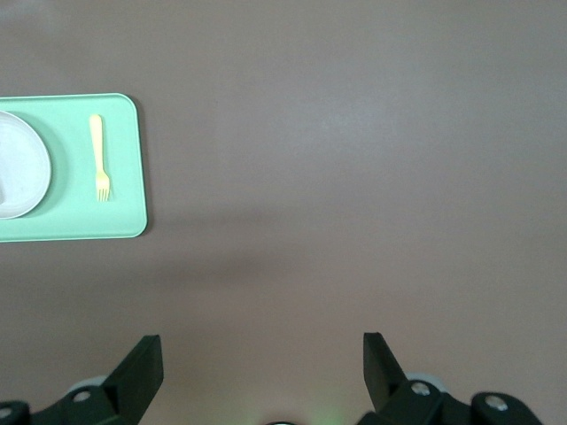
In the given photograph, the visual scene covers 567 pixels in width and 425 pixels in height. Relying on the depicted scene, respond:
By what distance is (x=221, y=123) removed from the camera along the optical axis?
62.6 centimetres

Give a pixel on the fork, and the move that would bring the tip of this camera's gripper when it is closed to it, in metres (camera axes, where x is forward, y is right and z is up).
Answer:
(99,157), offset (0.470, -0.335, 0.165)

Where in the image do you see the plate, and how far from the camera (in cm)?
(22, 177), 64.1 cm

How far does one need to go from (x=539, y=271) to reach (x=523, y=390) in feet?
0.844

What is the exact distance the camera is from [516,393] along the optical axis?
70.8cm

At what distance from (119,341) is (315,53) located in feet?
2.229

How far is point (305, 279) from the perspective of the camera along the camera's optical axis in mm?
672

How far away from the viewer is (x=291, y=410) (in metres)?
0.718

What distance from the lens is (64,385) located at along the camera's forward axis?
0.713 metres

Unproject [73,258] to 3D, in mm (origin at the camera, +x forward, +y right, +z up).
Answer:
(670, -417, -87)

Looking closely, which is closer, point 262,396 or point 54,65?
point 54,65

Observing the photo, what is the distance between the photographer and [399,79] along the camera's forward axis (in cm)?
61.1

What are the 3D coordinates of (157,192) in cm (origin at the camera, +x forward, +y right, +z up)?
(64.8, -24.3, 4.0)

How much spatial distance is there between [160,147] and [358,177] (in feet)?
1.218

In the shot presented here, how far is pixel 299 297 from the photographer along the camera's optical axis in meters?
0.678

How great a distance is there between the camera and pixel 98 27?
1.972 ft

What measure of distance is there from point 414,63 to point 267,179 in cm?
33.4

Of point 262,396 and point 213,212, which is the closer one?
point 213,212

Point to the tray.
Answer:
(125, 177)
